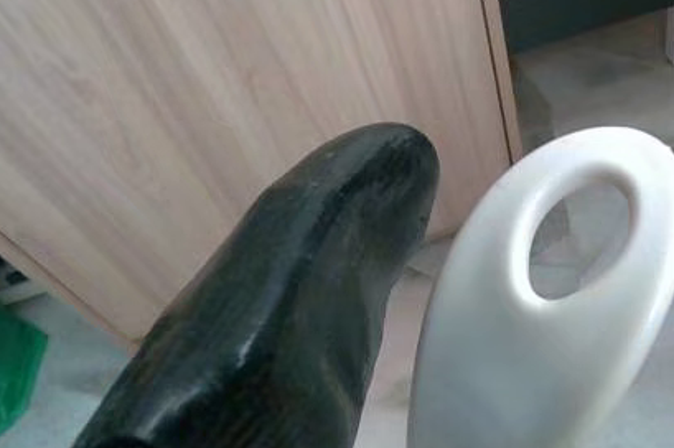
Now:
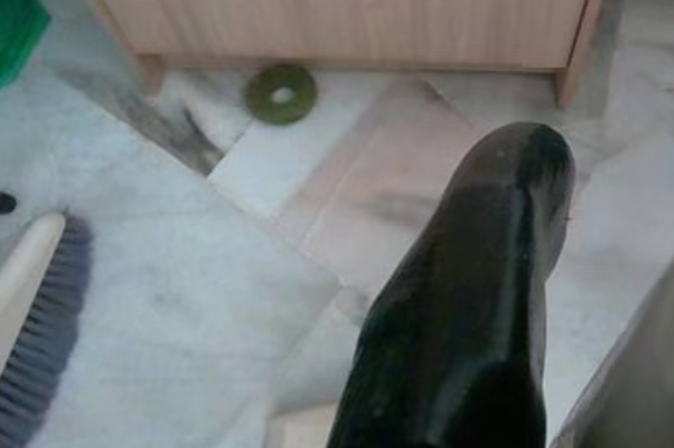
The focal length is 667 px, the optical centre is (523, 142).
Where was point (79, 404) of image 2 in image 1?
out of view
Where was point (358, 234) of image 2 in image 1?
[384, 431]
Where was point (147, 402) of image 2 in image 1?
out of view
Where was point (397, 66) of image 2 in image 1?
hidden
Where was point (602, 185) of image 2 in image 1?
hidden
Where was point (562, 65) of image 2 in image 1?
hidden
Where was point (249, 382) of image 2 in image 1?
out of view
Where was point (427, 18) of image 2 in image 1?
hidden
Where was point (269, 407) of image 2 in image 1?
out of view
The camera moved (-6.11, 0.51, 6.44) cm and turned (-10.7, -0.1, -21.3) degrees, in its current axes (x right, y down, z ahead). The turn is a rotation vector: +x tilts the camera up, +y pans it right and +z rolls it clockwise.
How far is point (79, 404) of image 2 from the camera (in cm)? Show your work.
Match in image 1: out of view, so can't triangulate
Depth by eye: about 66.4 cm
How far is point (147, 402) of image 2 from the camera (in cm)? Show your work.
Match in image 1: out of view, so can't triangulate
Depth by eye: about 67.3 cm
